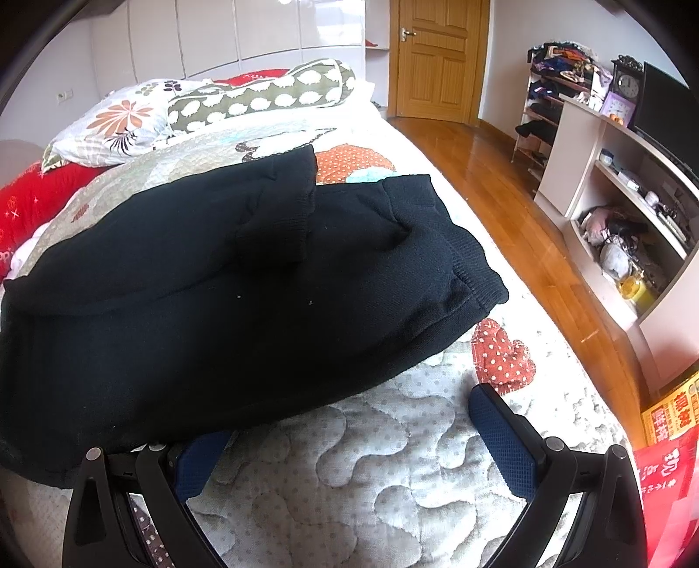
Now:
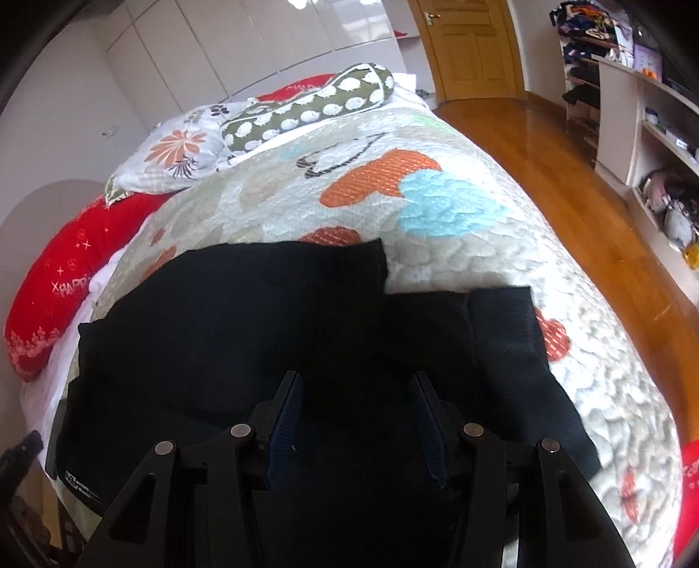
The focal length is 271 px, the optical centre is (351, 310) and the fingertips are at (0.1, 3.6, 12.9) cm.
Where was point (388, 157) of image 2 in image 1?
[337, 151]
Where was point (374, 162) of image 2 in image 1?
[321, 153]
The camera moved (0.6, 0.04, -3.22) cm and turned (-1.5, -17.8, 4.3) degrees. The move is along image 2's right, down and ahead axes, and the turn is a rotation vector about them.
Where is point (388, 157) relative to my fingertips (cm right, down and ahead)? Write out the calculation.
Same point in image 1: (337, 151)
Lens distortion: too large to triangulate
Depth ≈ 24.9 cm
Right of the camera ≈ 3.9 cm
Down from the camera ≈ -15.9 cm
Offset = (right, down, depth) - fingertips = (3.9, -15.9, 24.9) - (0.1, 3.6, 12.9) = (3.8, -19.5, 12.0) cm
Between the fingers? no
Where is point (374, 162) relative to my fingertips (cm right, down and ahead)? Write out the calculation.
Same point in image 1: (321, 153)
Lens distortion: too large to triangulate
Depth ≈ 25.3 cm
Right of the camera ≈ 2.4 cm
Down from the camera ≈ -15.5 cm
Offset = (right, down, depth) - fingertips = (2.4, -15.5, 25.3) - (0.1, 3.6, 12.9) = (2.3, -19.1, 12.4) cm
Between the fingers? no
